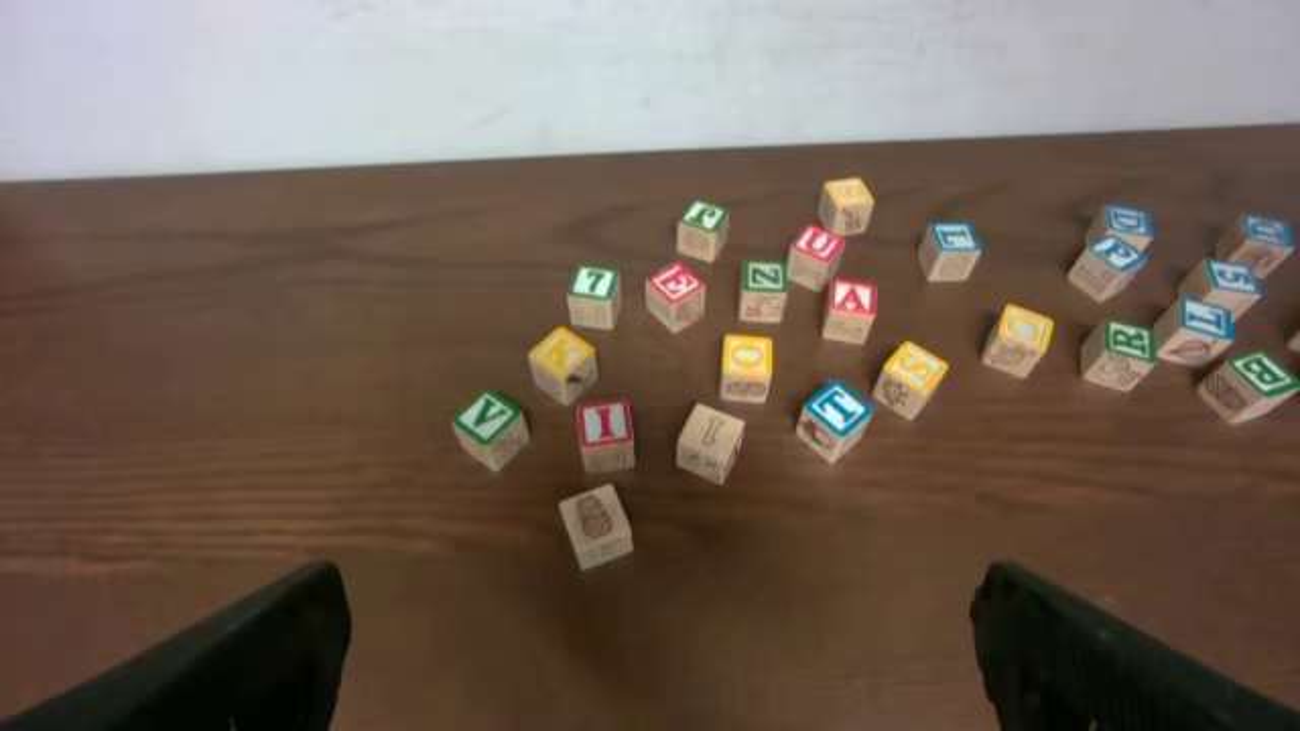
If the photo were cut along a vertical line running between the block at column 490, row 427 and the cube at column 837, row 409, which piece would hold the cube at column 837, row 409, the right or left one?
[1] right
[2] left
1
Suppose the cube at column 837, row 409 got nudged directly away from the block at column 490, row 427. Would it move to the left or right in the image?
[1] right
[2] left
1
